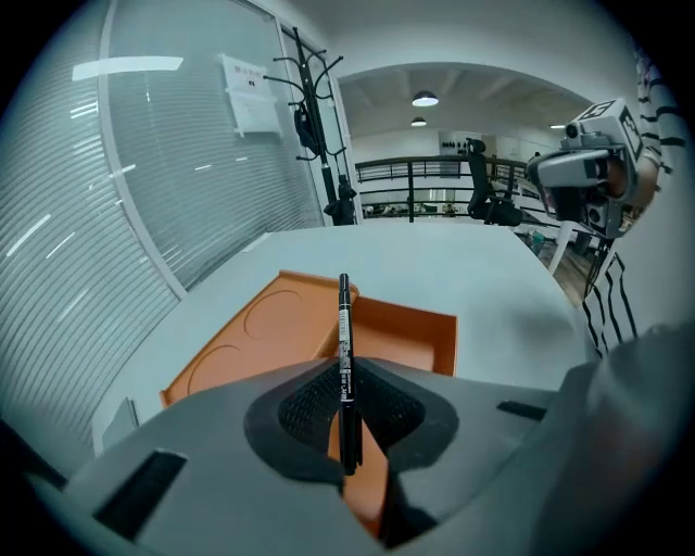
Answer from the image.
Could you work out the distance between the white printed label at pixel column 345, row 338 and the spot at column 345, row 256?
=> About 32.3 cm
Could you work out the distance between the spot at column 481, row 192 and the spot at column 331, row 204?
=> About 160.7 cm
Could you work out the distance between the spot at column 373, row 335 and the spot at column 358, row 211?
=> About 228.5 cm
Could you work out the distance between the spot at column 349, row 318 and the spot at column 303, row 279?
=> About 13.0 cm
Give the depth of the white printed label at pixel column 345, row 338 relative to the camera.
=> About 12.3 cm
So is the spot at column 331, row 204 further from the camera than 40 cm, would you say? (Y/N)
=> Y
